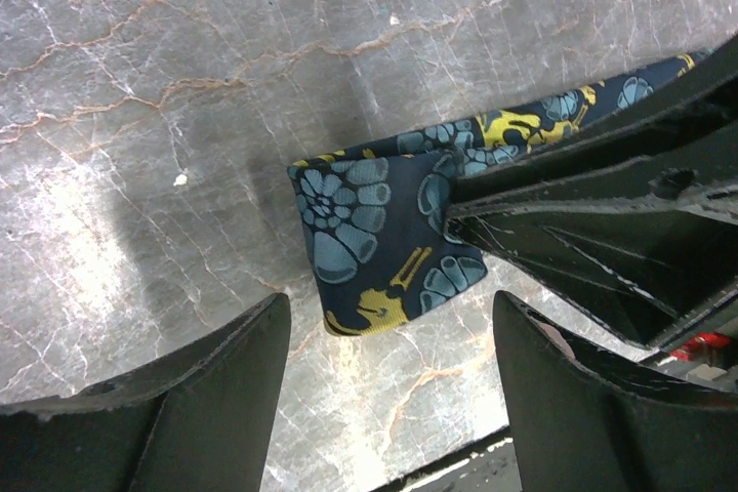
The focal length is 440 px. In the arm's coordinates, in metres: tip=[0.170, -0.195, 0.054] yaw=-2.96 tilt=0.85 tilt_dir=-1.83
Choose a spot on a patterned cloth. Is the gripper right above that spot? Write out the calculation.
Patterned cloth: at (393, 267)
Going straight down, the gripper lands at: (389, 302)
Error right in the picture: about 0.000 m
Error up in the picture: about 0.012 m
Picture right, in the arm's axes = (cos(yaw), sin(yaw)) = (cos(-2.96), sin(-2.96)) = (-0.984, -0.181)
Picture up, in the arm's axes = (-sin(yaw), cos(yaw)) = (0.181, -0.984)
Move = error right * picture right + error up * picture up = 0.000 * (-0.984, -0.181) + 0.012 * (0.181, -0.984) = (0.002, -0.012) m
Target = tip + move = (0.170, -0.195) + (0.002, -0.012) = (0.172, -0.207) m
Distance to move = sqrt(0.002^2 + (-0.012)^2) = 0.012 m
Lined up (within 0.02 m)? 0.012 < 0.02, so yes
